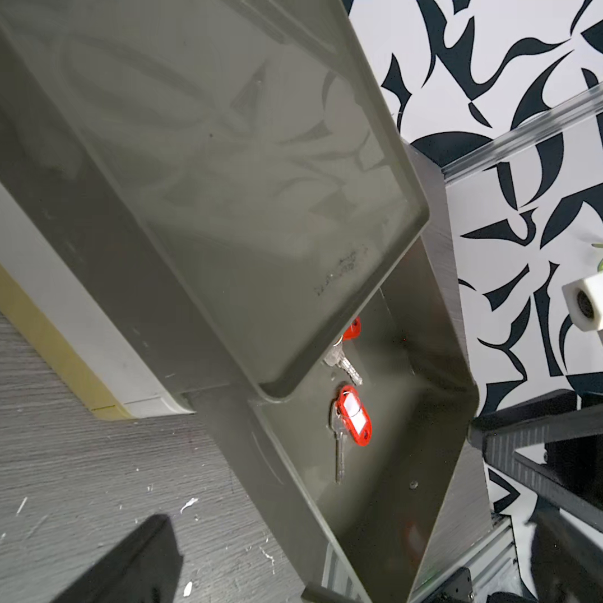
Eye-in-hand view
The TCP must translate sideways to align with the red tag at pixel (x=350, y=409), by 0.2 cm to the right.
The forward distance from the fingertips along the gripper's axis to the red tag at pixel (x=350, y=409) is 15.3 cm.
